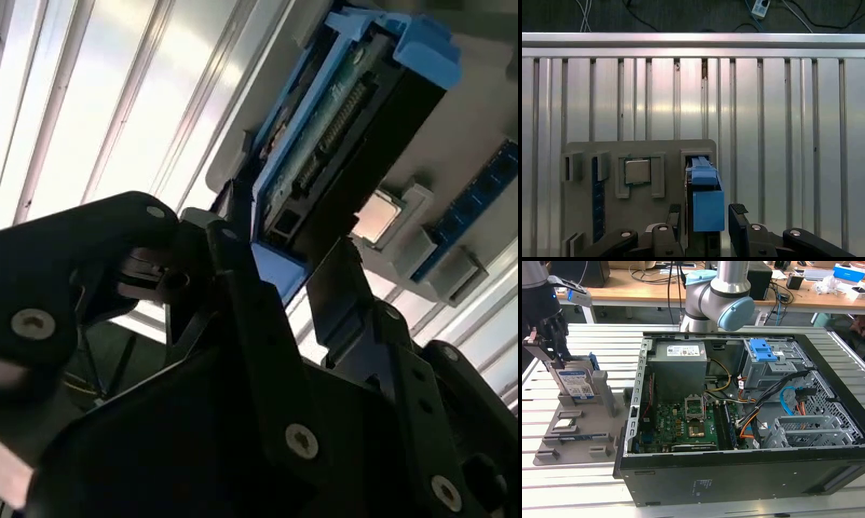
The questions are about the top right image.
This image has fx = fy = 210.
Prompt: Before the grasp: does the small chip near (x=637, y=171) fit within a 3 inches grip aperture? Return JSON.
Response: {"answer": true}

